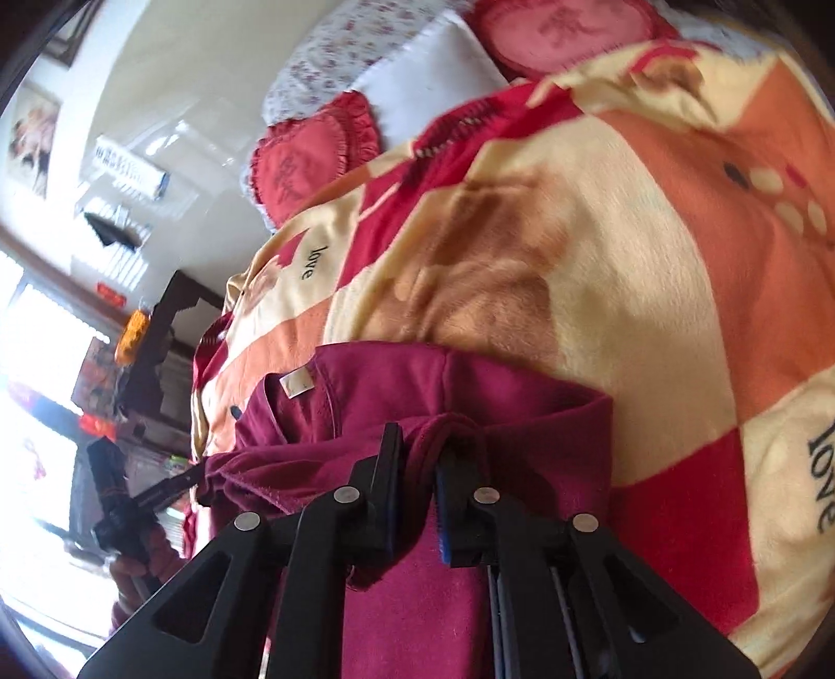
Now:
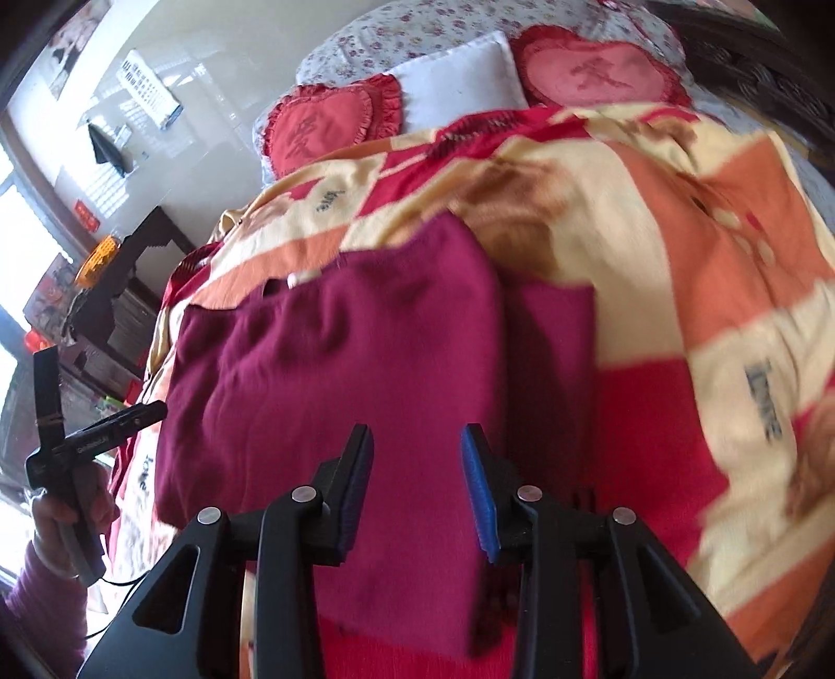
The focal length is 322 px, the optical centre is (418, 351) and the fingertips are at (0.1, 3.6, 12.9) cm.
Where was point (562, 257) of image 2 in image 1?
[567, 326]
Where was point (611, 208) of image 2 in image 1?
[627, 223]
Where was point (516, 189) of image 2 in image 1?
[498, 226]
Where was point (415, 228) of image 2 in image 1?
[389, 309]
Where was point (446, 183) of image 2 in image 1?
[417, 230]
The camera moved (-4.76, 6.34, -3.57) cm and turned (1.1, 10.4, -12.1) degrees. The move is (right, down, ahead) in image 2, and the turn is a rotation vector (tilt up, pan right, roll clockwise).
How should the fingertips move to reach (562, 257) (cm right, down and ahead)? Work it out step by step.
In image 1: (567, 326)
Lens distortion: too large to triangulate
Depth by eye ≈ 18.2 cm
Right of the camera ≈ 9.0 cm
Down from the camera ≈ -5.9 cm
Offset = (right, down, depth) - fingertips = (9.0, -5.9, 18.2) - (0.1, 3.6, 12.9) = (8.9, -9.5, 5.3) cm
Would closing now pinch that exact spot? no
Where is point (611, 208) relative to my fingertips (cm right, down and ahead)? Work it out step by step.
In image 1: (627, 223)
Lens distortion: too large to triangulate
Depth by eye ≈ 19.2 cm
Right of the camera ≈ 14.5 cm
Down from the camera ≈ -10.7 cm
Offset = (right, down, depth) - fingertips = (14.5, -10.7, 19.2) - (0.1, 3.6, 12.9) = (14.4, -14.3, 6.3) cm
Would closing now pinch that exact spot? no
